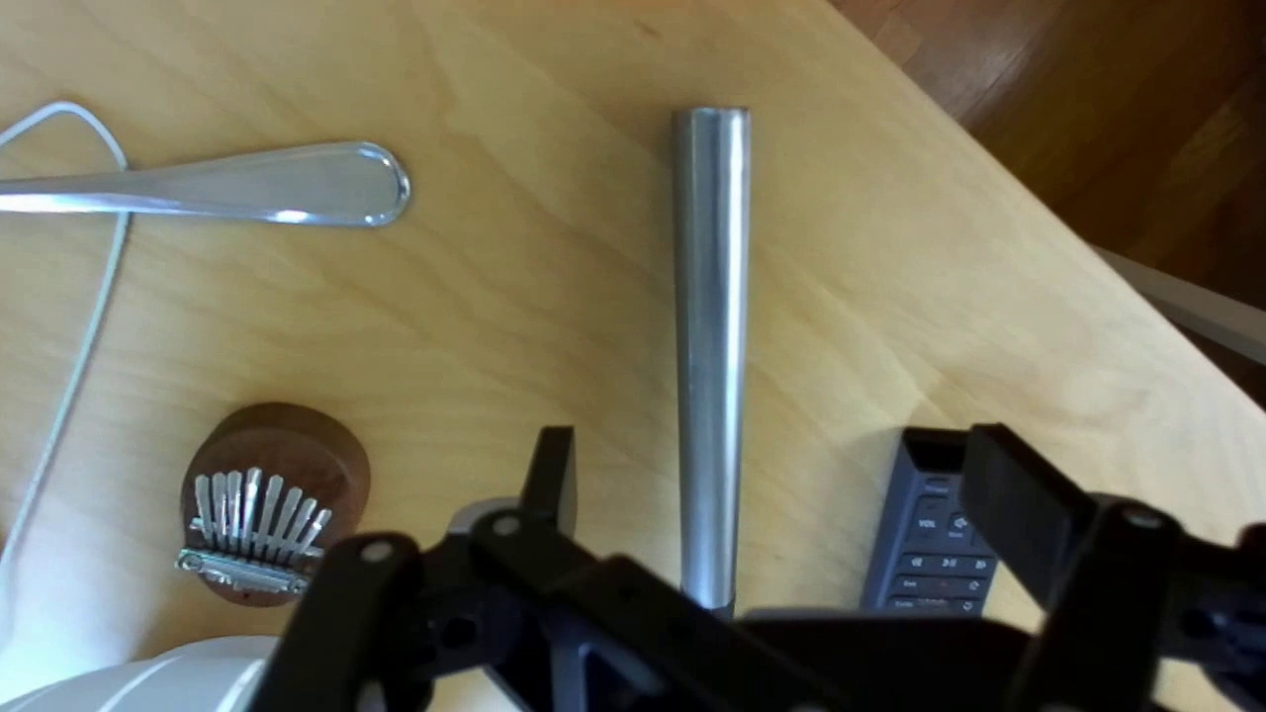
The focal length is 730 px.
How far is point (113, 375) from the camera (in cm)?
22.7
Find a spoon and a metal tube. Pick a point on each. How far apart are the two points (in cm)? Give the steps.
Spoon: at (322, 184), depth ≈ 21.0 cm
Metal tube: at (709, 130), depth ≈ 19.9 cm
Gap across the image ≈ 11.1 cm
Depth gap = 21.0 - 19.9 = 1.1 cm
Distance = sqrt(gap across the image^2 + depth gap^2) = sqrt(11.1^2 + 1.1^2) = 11.2 cm
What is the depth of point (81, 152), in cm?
20.1
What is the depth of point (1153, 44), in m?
0.986
